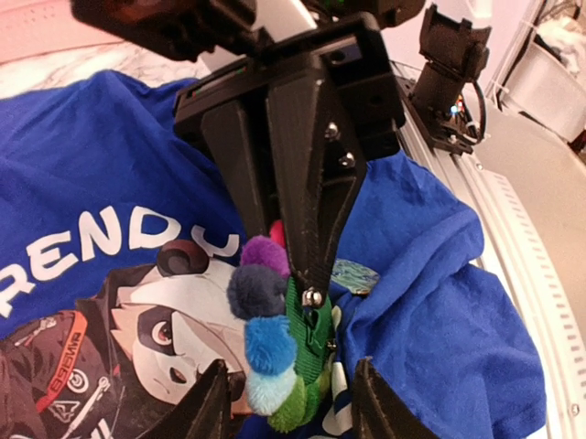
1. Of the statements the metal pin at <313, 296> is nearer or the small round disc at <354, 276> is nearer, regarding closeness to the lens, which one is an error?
the small round disc is nearer
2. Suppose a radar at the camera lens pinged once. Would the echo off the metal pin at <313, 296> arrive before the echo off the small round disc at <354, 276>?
yes
